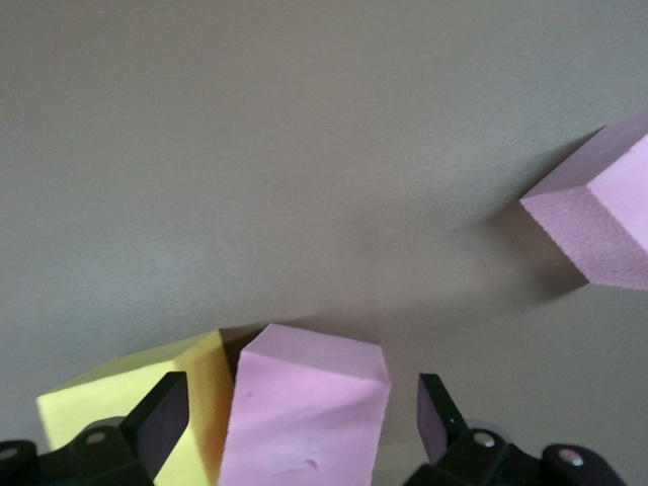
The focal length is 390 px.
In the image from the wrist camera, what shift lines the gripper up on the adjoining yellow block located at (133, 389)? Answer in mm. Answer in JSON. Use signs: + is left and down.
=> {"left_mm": 71, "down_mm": -3}
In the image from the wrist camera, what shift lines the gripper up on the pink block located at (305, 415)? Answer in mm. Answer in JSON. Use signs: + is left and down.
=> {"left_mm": -1, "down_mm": 6}
